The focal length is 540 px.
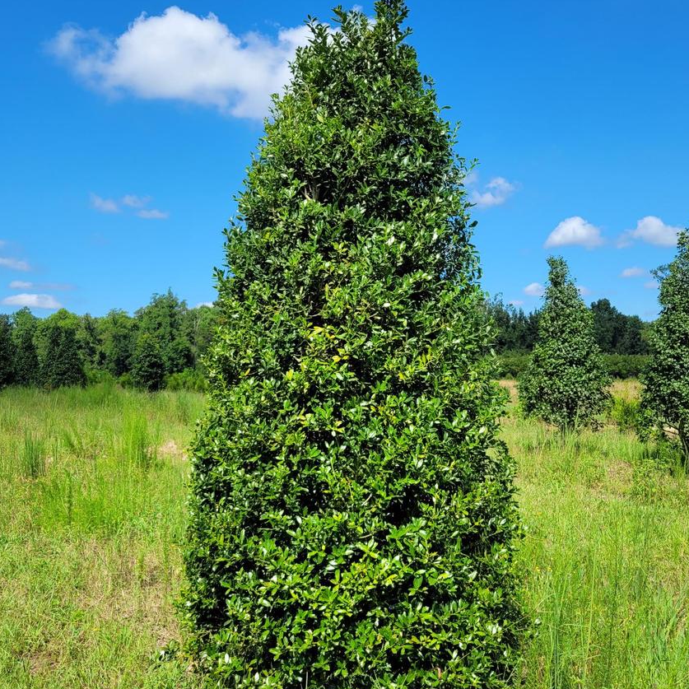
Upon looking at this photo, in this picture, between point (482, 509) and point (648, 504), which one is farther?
point (648, 504)

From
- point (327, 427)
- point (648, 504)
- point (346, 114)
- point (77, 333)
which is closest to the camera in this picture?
point (327, 427)

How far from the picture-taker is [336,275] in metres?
3.54

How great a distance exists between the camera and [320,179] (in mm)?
3834

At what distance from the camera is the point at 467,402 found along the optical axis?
11.3ft

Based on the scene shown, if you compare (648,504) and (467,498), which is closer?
(467,498)

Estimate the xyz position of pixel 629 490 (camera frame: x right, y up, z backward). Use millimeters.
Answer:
(5095, -2605, -9688)

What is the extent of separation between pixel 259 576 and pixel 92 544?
393 centimetres

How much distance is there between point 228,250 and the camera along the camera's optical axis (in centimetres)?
387

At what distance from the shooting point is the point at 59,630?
469cm

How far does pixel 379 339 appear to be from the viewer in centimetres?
333

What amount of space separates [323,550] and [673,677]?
2549mm

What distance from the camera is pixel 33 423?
1096 cm

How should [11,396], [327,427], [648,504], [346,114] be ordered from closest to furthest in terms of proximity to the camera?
1. [327,427]
2. [346,114]
3. [648,504]
4. [11,396]

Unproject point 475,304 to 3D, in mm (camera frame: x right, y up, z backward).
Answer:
(898, 277, -3709)

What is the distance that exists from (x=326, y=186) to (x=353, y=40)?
117 cm

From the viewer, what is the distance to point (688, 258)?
11.5m

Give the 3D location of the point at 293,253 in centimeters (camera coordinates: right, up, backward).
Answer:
(-33, 60, -351)

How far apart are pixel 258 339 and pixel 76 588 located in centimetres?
381

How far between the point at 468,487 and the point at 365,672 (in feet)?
4.00

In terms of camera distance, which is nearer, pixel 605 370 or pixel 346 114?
pixel 346 114

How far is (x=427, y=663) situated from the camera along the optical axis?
3.26 metres

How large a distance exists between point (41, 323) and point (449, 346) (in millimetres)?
76685
